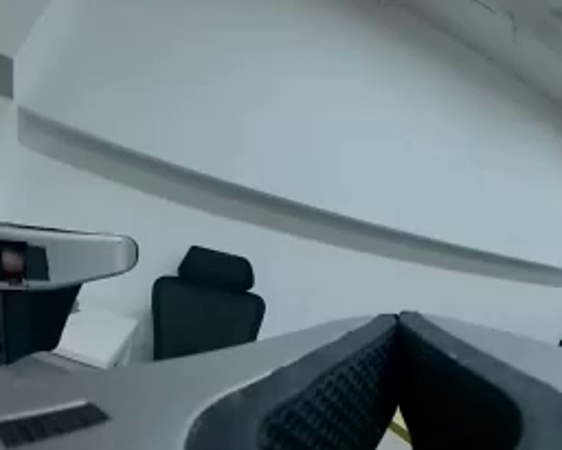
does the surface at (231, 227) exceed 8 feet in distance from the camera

No

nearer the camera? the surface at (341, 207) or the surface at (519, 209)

The surface at (341, 207)

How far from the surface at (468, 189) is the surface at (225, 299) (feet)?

~5.3 feet

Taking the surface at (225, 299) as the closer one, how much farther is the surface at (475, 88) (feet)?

~1.3 feet

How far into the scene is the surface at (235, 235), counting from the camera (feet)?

~5.8 feet

